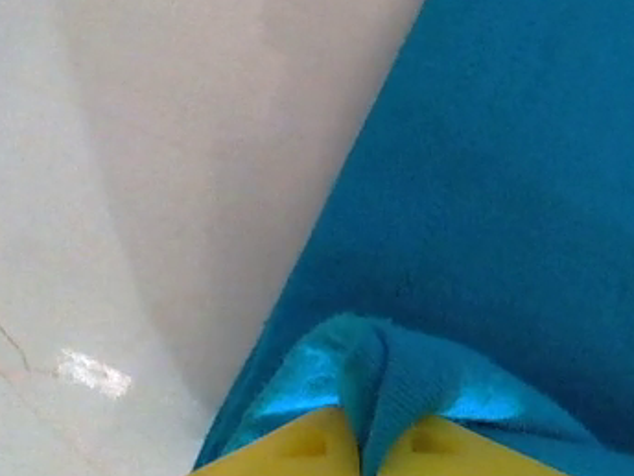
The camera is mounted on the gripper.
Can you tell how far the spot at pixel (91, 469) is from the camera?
15.4 centimeters
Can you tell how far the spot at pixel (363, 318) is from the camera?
13.2 centimeters
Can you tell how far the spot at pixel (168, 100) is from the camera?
13.1 centimeters
